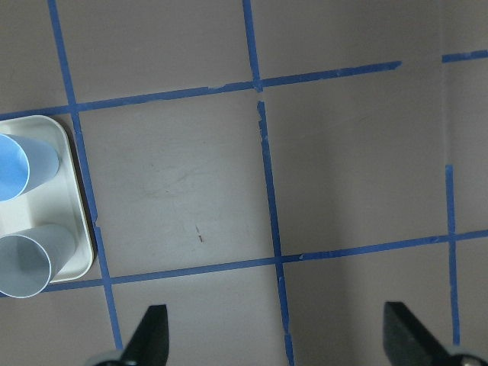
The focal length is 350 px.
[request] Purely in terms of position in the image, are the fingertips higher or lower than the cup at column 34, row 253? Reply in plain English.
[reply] The fingertips are lower in the image.
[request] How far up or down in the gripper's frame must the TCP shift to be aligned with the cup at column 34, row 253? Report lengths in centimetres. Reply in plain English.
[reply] It's 7 centimetres down.
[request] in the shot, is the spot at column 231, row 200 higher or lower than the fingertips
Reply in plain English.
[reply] In the shot, the spot at column 231, row 200 appears higher than the fingertips.
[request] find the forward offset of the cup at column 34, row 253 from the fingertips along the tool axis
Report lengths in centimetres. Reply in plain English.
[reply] About 30 centimetres.
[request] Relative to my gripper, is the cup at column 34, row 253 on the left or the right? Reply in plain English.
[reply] Going by the photo, left.
